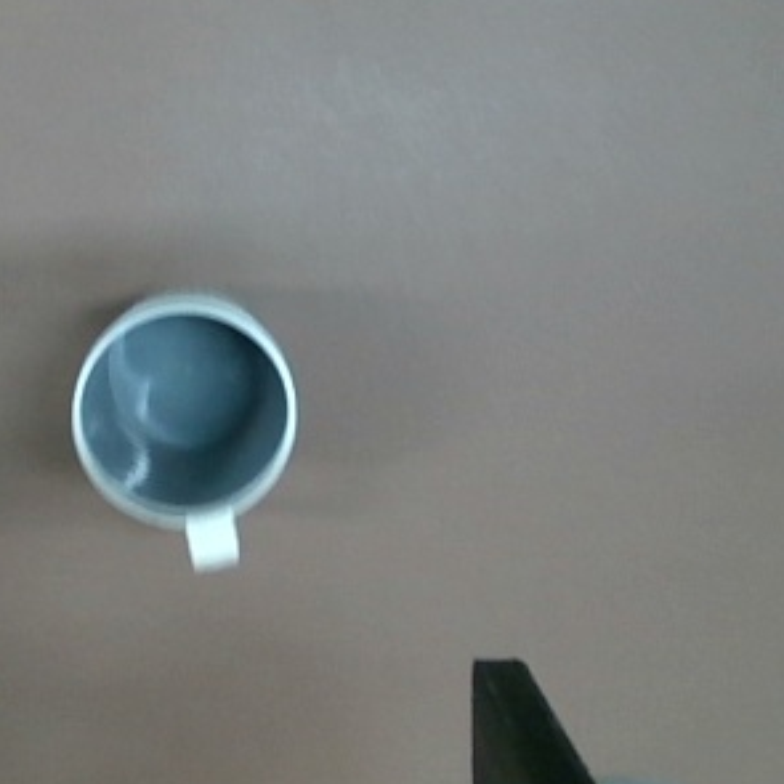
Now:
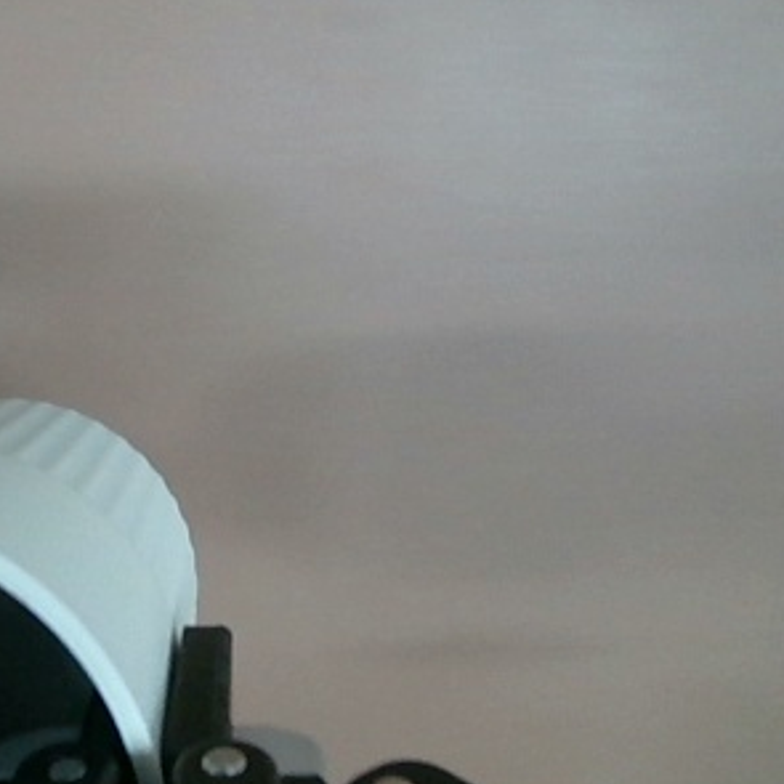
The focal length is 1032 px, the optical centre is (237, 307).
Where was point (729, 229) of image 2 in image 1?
[129, 241]
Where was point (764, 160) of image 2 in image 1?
[149, 192]
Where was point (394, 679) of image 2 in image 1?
out of view
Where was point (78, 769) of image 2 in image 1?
on the gripper
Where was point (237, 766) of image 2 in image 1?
on the gripper
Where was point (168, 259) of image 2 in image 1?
out of view
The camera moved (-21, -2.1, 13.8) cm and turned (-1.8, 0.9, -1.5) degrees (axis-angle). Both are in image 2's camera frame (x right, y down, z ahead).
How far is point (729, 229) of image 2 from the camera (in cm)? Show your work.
Match in image 1: (129, 241)
Lens distortion: small
Without the rotation = (129, 241) rotated by (1.8, -0.9, 1.5) degrees = (114, 205)
Shift in x = 114 - 729 = -615 px
Pixels from centre = 114 - 237 = -123 px
Depth = (focal length * move right - pixels from centre * move ahead) / shift = (1032 * (-21) - (-123) * 13.8) / (-615) = (-21672 - (-1697.4)) / (-615) = -19974.6 / (-615) = 32.5 cm
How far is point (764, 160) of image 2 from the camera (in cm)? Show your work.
Match in image 1: (149, 192)
Lens distortion: small
Without the rotation = (149, 192) rotated by (1.8, -0.9, 1.5) degrees = (136, 156)
Shift in x = 136 - 764 = -628 px
Pixels from centre = 136 - 237 = -101 px
Depth = (focal length * move right - pixels from centre * move ahead) / shift = (1032 * (-21) - (-101) * 13.8) / (-628) = (-21672 - (-1393.8)) / (-628) = -20278.2 / (-628) = 32.3 cm
